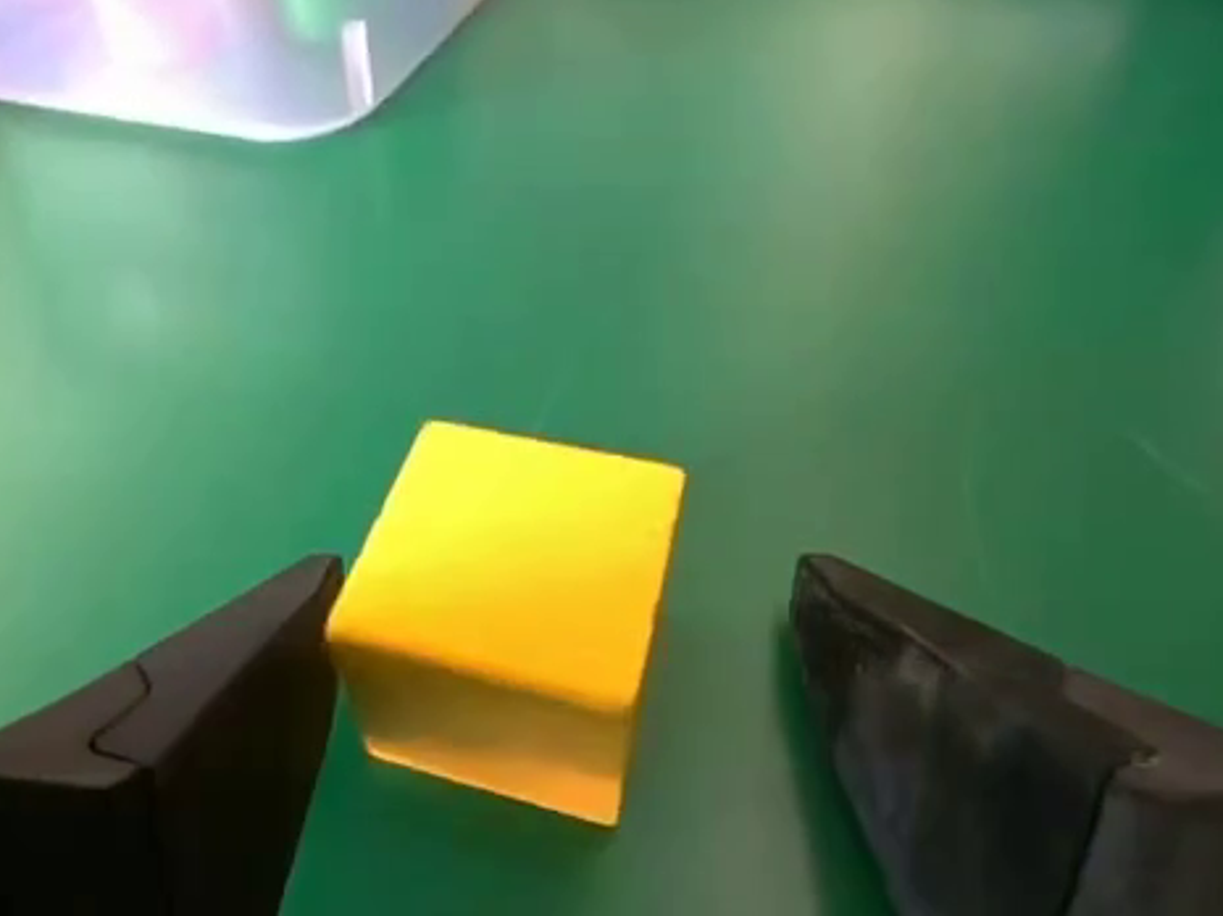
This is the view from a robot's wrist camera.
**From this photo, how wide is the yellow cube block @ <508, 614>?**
I'd say 28 millimeters.

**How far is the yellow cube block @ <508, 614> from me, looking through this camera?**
Roughly 77 millimeters.

